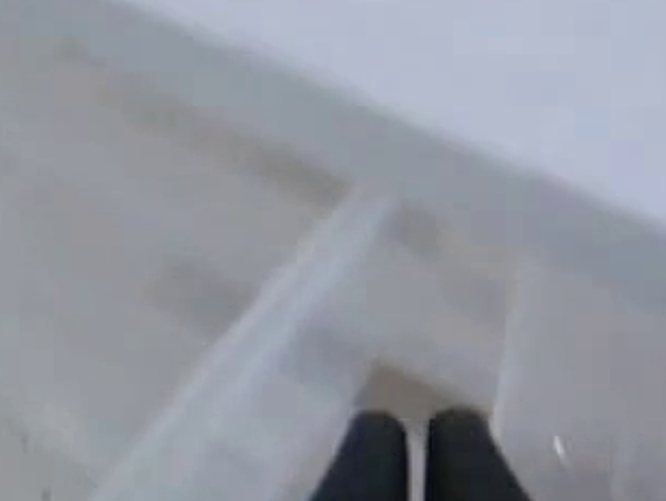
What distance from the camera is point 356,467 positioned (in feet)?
0.334

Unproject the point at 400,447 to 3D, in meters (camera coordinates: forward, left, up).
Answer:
(0.107, -0.007, -0.020)

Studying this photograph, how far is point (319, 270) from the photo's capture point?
0.422m

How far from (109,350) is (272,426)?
7.4cm

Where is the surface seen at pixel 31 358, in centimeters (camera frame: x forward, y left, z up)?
(42.7, 11.5, -4.1)

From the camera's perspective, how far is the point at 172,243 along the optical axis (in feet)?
1.519

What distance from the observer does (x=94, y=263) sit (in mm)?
458

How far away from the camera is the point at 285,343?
420mm

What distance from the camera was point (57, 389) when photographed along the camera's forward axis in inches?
16.46

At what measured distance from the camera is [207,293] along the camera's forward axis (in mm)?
443

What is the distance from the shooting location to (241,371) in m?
0.417

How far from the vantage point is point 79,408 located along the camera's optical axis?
0.412 metres

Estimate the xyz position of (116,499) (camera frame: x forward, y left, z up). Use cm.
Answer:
(38.7, 7.5, -8.6)
